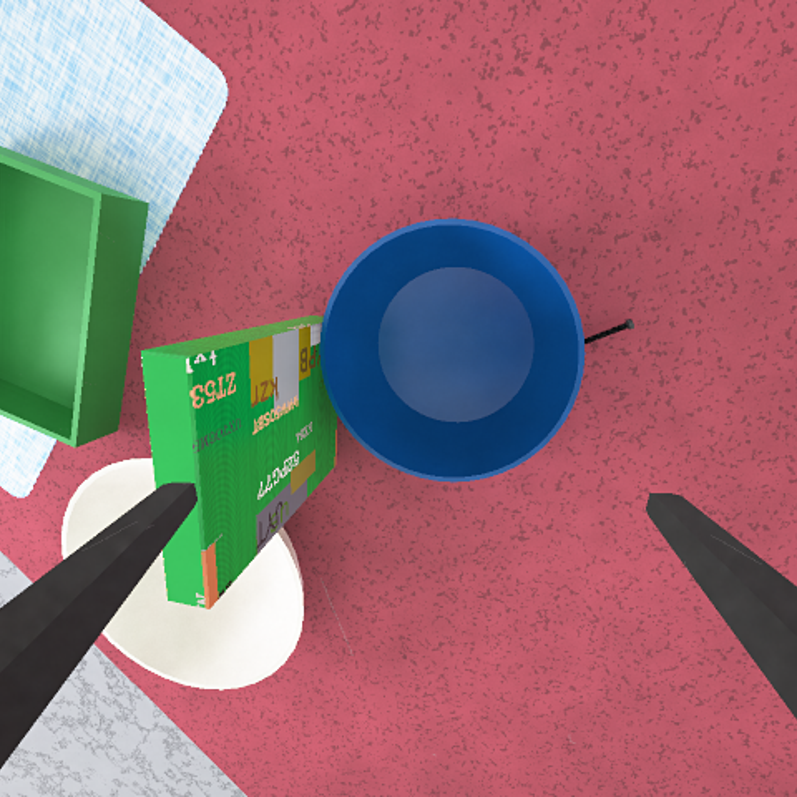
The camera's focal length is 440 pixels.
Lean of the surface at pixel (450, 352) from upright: 90 degrees
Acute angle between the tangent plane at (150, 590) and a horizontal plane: 43 degrees
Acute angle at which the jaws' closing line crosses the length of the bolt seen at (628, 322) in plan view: 26 degrees
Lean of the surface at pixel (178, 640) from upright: 37 degrees
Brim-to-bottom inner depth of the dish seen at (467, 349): 3.2 cm
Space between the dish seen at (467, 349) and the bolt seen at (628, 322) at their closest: 1.6 cm
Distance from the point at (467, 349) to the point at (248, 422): 10.5 cm
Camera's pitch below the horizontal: 70 degrees
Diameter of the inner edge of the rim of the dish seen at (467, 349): 10.2 cm
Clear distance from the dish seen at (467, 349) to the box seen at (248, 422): 0.5 cm
